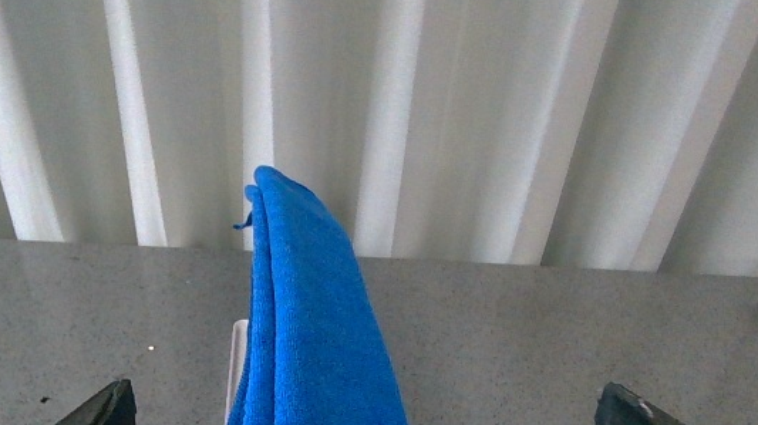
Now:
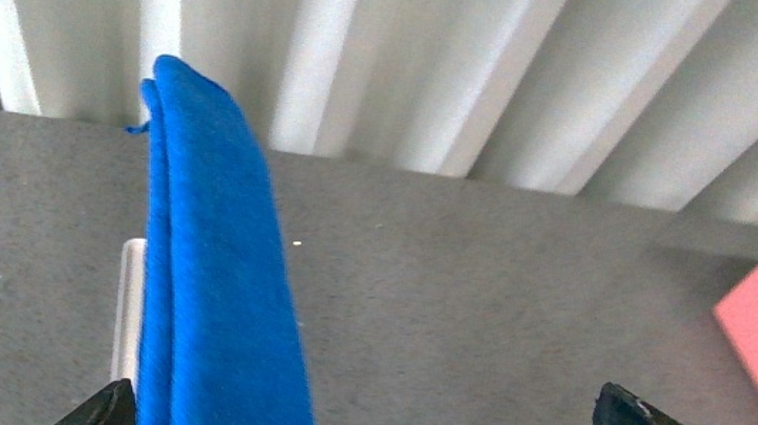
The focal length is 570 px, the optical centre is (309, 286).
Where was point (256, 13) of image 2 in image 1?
[332, 143]
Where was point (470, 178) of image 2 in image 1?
[543, 265]
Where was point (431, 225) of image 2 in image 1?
[510, 302]
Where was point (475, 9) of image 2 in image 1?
[513, 113]
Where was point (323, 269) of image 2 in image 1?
[410, 338]
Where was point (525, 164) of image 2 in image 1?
[595, 245]
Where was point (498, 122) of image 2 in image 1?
[559, 211]
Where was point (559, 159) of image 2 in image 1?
[626, 234]
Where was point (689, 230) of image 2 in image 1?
out of view
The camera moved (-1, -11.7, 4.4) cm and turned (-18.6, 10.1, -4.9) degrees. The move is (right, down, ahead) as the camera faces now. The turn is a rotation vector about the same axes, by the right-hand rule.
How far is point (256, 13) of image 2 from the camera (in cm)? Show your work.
In image 1: (332, 143)
Lens distortion: small
Corrected for the turn = (332, 143) rotated by (18.6, -10.1, 4.9) degrees = (249, -83)
Parallax in y = -83 − 13 = -96 px
Pixels from centre = -83 − 286 = -369 px
Depth = (focal length × move down − pixels from centre × move ahead) ÷ parallax = (570 × (-11.7) − (-369) × 4.4) ÷ (-96) = (-6669 − (-1623.6)) ÷ (-96) = -5045.4 ÷ (-96) = 52.6 cm
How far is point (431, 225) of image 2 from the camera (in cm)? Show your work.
In image 1: (510, 302)
Lens distortion: small
Corrected for the turn = (510, 302) rotated by (18.6, -10.1, 4.9) degrees = (413, 128)
Parallax in y = 128 − 225 = -97 px
Pixels from centre = 128 − 286 = -158 px
Depth = (focal length × move down − pixels from centre × move ahead) ÷ parallax = (570 × (-11.7) − (-158) × 4.4) ÷ (-97) = (-6669 − (-695.2)) ÷ (-97) = -5973.8 ÷ (-97) = 61.6 cm
